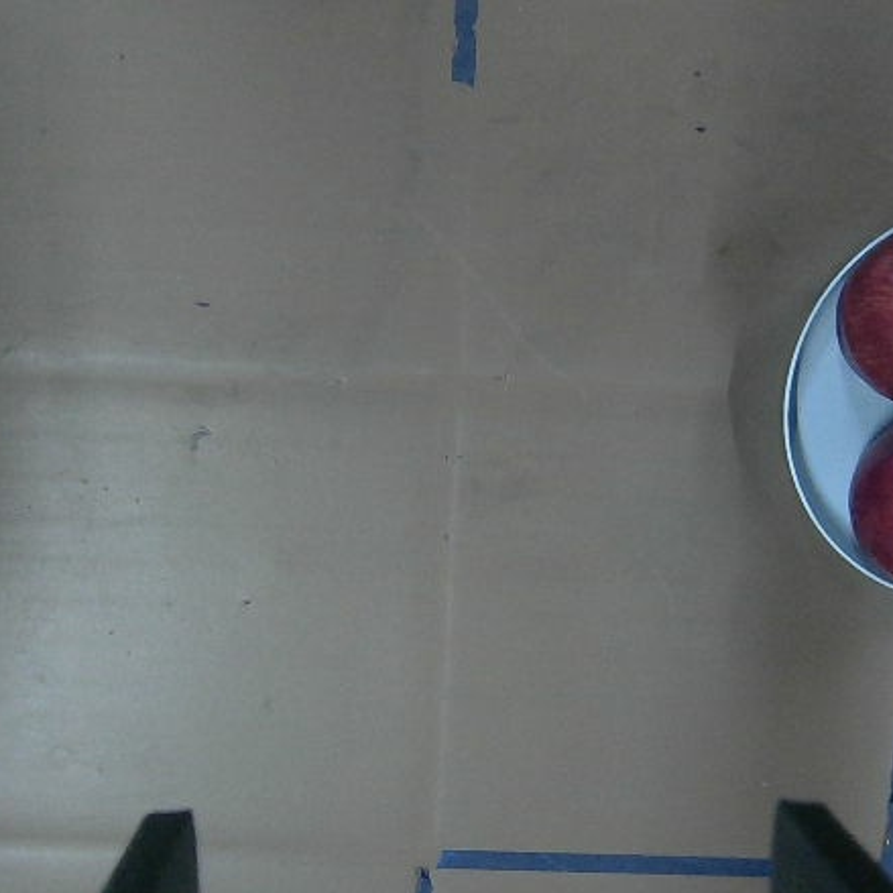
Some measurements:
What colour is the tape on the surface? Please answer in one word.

Blue

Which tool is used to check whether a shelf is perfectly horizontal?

A spirit level

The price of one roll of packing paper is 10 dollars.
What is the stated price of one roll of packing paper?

10 dollars

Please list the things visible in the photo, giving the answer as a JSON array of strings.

["dish", "round fruits", "strips of tape", "brown work surface", "gripper fingers"]

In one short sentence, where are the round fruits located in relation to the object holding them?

The round fruits are in the dish.

Under 70 centimetres from my fingertips to the plate at (820, 491)?

yes

